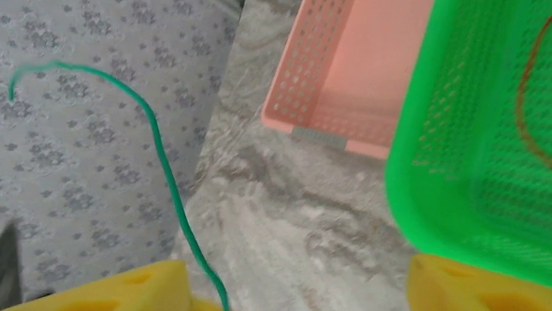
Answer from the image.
For alignment with the green basket at (498, 98), what lateral step should the arm take in cm? Answer: right: 19.7 cm
How far does the camera sit from the green basket at (498, 98) in cm? Answer: 34.8 cm
